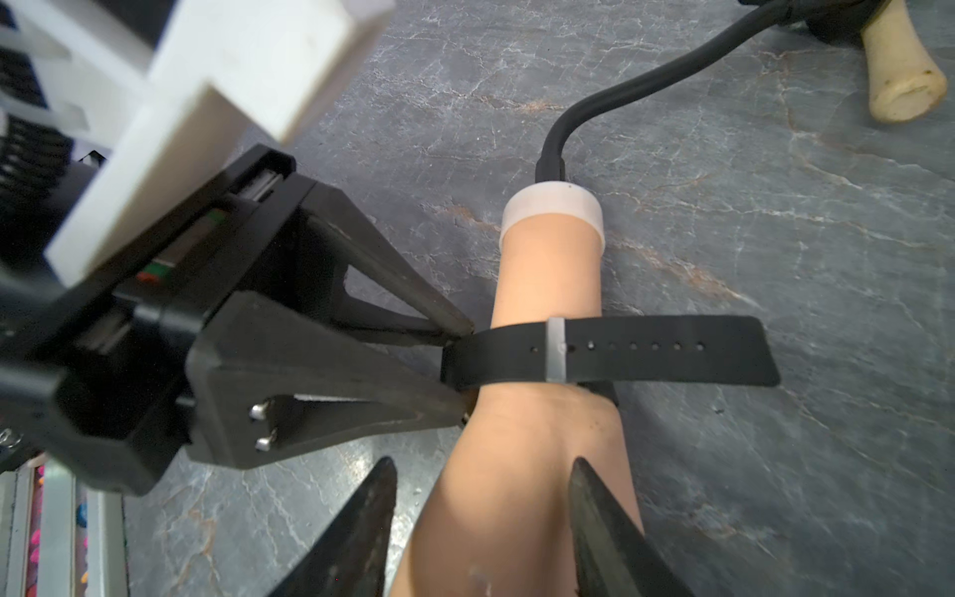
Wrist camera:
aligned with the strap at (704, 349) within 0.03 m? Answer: No
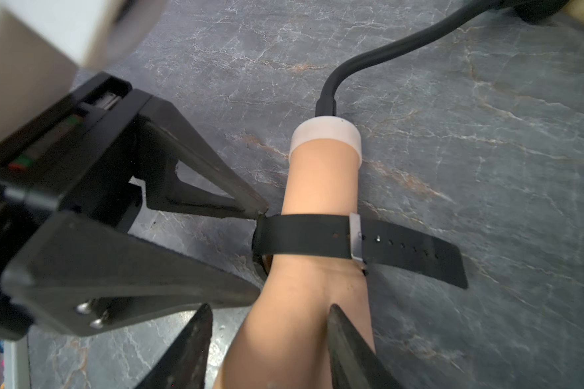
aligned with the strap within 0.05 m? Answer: Yes
